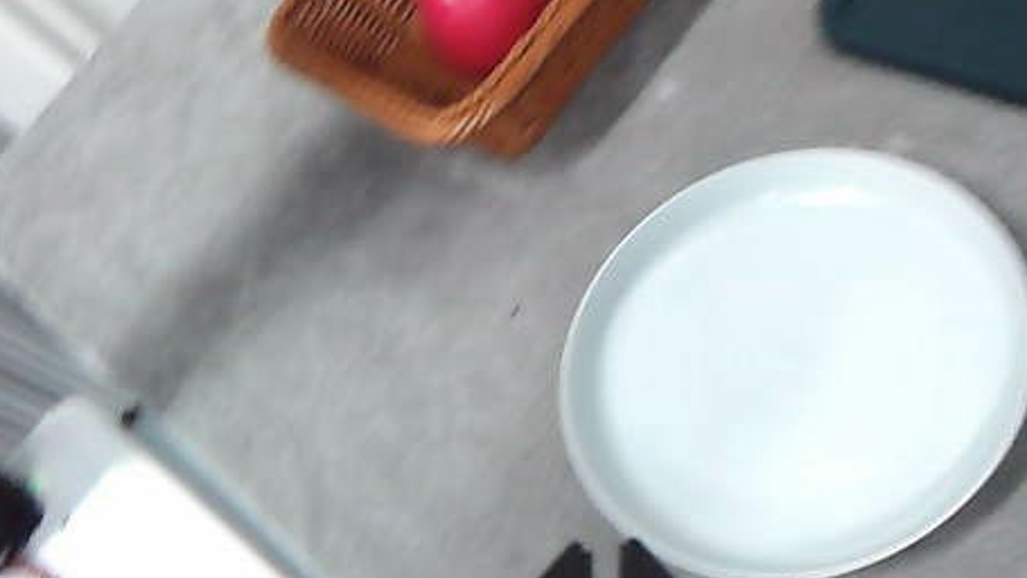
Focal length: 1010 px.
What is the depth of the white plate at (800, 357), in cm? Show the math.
Actual size ≈ 18.4 cm
Edge pixels: (630, 534), (970, 194)
Apparent size = sqrt((970 - 630)^2 + (534 - 194)^2) = 481 px
Depth = focal length * actual size / apparent size = 1010 * 18.4 / 481 = 38.6 cm
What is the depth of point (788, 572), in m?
0.36
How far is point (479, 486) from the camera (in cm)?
44.5
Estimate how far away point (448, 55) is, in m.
0.52
